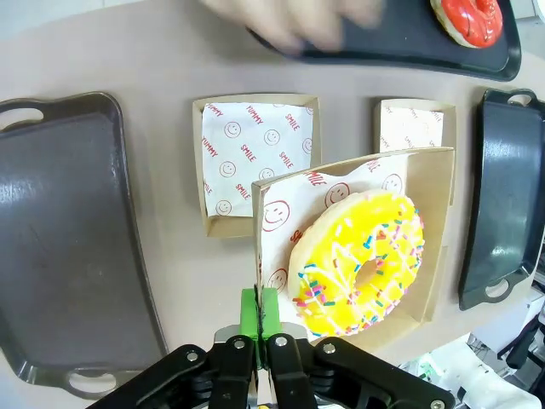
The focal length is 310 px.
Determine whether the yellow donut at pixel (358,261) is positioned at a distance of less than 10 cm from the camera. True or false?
false
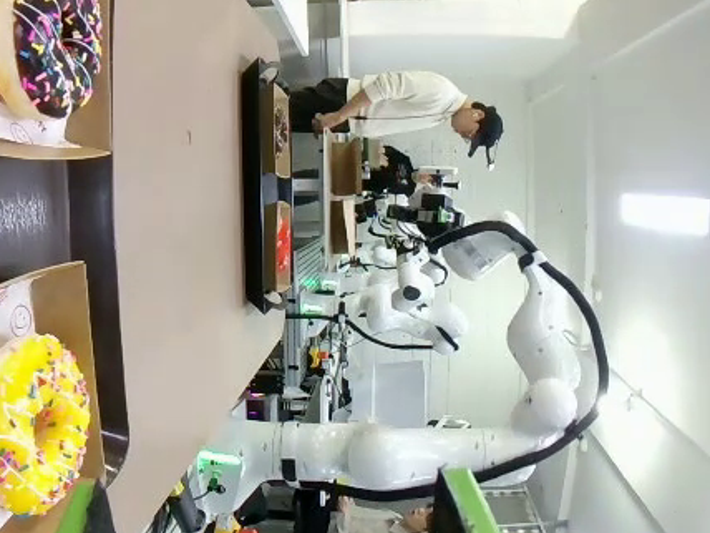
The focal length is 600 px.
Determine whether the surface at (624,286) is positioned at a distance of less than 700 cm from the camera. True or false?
true
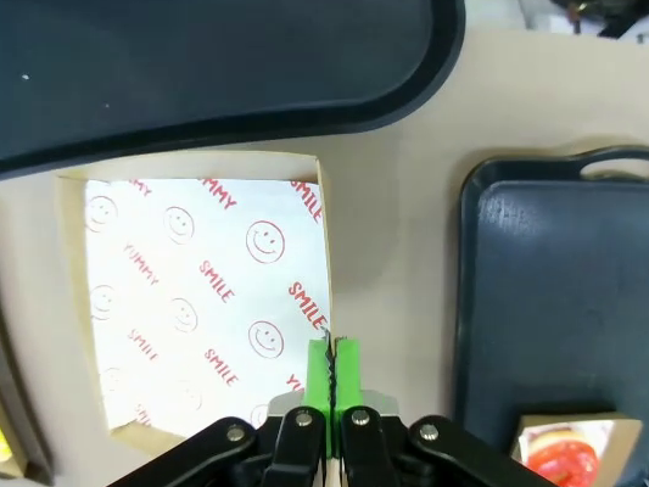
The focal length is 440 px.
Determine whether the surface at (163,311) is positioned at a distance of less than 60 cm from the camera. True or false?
true
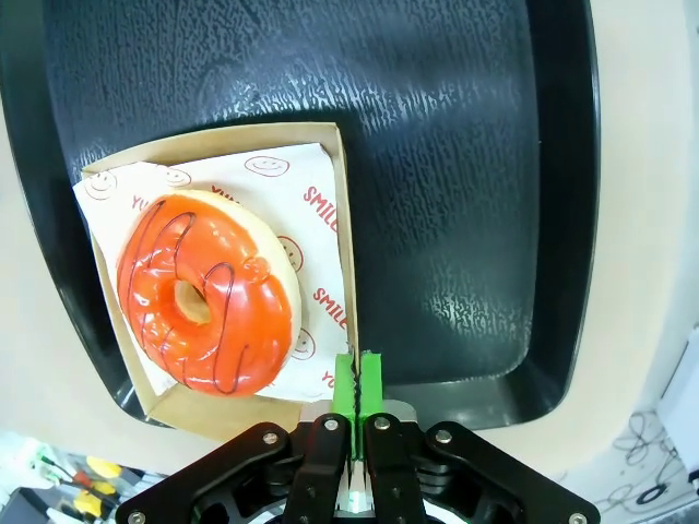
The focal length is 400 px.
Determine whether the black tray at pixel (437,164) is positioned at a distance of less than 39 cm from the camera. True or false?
true
